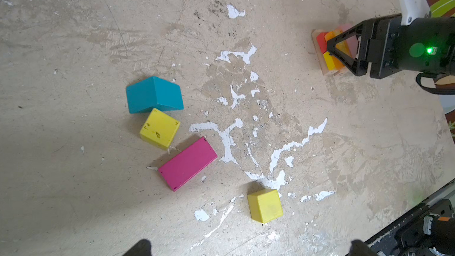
Operator: Of the two objects the yellow block located at <159, 130> and the red block located at <321, 41>, which is at the greater distance from the gripper's fingertips? Format: JSON
Robot: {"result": "red block"}
Operator: To put the red block located at <321, 41> where the magenta slab located at <184, 166> is, should it go right or left in the photo? Format: JSON
Robot: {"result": "left"}
Operator: The red block located at <321, 41> doesn't move, so does the magenta slab located at <184, 166> have to travel farther from the camera or closer to the camera to get to it? Format: JSON
Robot: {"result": "farther"}
Operator: From the red block located at <321, 41>, is the magenta slab located at <184, 166> down or up in the frame? Format: JSON
Robot: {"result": "down"}
